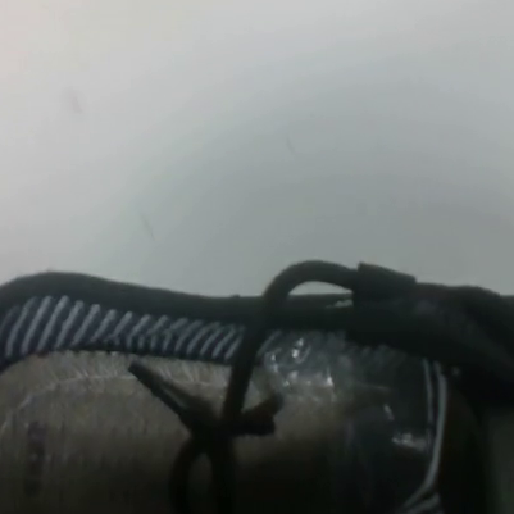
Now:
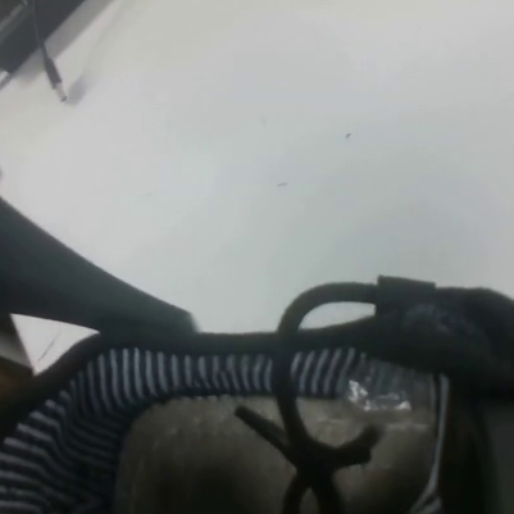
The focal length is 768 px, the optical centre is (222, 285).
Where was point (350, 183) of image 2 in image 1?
out of view
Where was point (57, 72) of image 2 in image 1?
out of view
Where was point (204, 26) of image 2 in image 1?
out of view
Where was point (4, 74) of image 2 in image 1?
out of view
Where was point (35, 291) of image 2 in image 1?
moved
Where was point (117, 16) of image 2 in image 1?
out of view
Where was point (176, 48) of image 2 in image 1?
out of view
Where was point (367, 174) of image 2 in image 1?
out of view
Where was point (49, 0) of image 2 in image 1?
out of view
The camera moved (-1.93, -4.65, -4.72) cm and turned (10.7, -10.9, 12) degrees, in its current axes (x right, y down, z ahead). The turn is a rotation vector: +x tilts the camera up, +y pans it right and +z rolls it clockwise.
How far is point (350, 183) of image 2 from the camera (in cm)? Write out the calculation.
In image 1: out of view, so can't triangulate
Depth by eye ~ 49.1 cm
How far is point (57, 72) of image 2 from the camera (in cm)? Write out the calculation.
In image 1: out of view, so can't triangulate
Depth by eye ~ 67.5 cm
